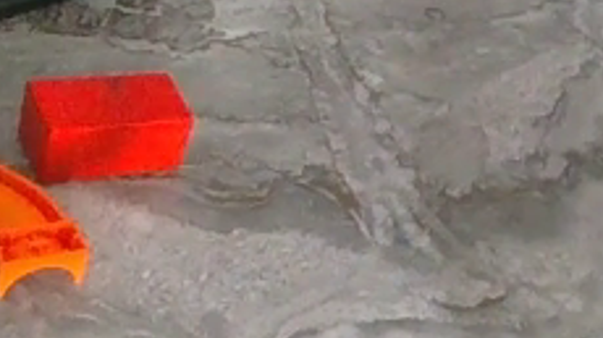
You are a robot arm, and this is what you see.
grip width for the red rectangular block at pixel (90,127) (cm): 3.9
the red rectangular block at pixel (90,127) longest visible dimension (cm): 6.7
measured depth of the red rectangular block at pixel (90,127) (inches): 15.5
